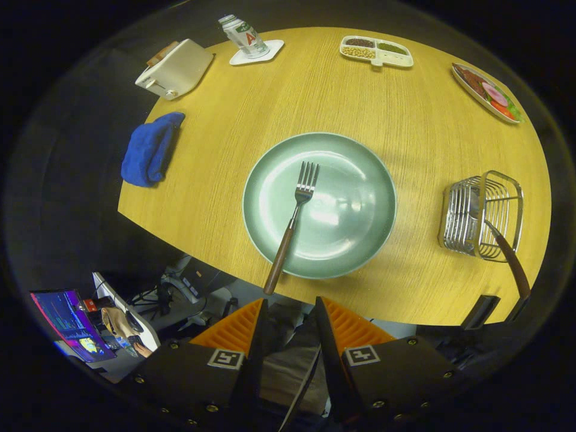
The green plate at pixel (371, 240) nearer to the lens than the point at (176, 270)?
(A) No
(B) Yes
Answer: (B)
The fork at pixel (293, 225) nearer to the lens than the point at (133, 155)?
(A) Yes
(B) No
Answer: (A)
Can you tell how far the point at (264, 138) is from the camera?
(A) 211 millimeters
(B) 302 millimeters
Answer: (B)
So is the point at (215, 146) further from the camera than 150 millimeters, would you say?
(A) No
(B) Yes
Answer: (B)
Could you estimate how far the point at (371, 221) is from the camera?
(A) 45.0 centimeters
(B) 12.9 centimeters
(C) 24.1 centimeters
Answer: (C)
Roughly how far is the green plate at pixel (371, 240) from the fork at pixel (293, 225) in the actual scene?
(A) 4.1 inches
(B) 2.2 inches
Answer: (A)
